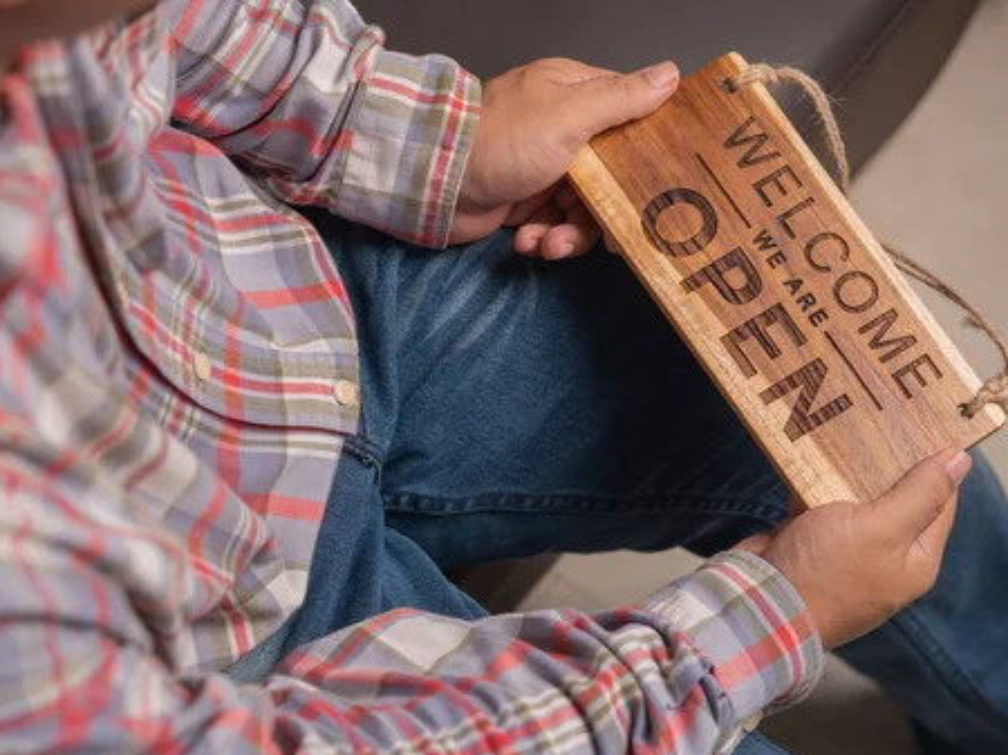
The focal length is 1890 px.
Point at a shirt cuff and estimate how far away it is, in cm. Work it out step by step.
Location: (408, 146)
Edges: (393, 234), (428, 57)
Span in the image = √((428 − 393)² + (234 − 57)²) = 180 px
Physical span ≈ 10.2 cm
Distance from the camera = focal length × physical span ÷ span in the image = 1890 × 10.2 ÷ 180 = 107.1 cm
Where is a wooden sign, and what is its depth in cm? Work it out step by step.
Location: (780, 287)
Edges: (650, 117), (915, 462)
Span in the image = √((915 − 650)² + (462 − 117)²) = 435 px
Physical span ≈ 23.9 cm
Distance from the camera = focal length × physical span ÷ span in the image = 1890 × 23.9 ÷ 435 = 103.8 cm
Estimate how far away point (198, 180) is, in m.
1.039
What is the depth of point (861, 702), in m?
1.494
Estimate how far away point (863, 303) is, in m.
1.039
